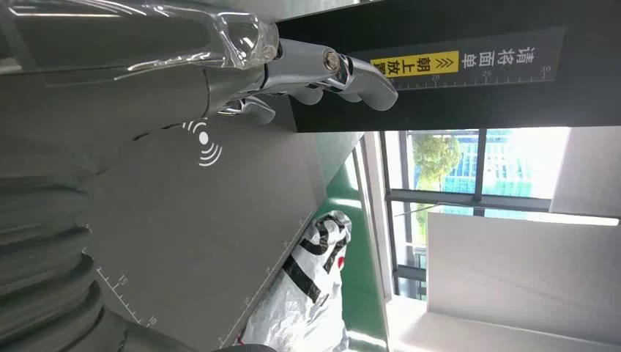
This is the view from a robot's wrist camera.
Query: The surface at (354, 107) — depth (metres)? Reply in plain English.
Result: From the viewpoint of this photo, the surface at (354, 107) is 0.385 metres away.
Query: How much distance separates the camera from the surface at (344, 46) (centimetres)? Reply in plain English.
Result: From the viewpoint of this photo, the surface at (344, 46) is 35.0 centimetres away.
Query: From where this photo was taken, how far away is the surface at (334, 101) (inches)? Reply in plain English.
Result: Looking through the camera, the surface at (334, 101) is about 15.4 inches away.
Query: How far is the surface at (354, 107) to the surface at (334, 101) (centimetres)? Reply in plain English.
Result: The distance of the surface at (354, 107) from the surface at (334, 101) is about 2.6 centimetres.
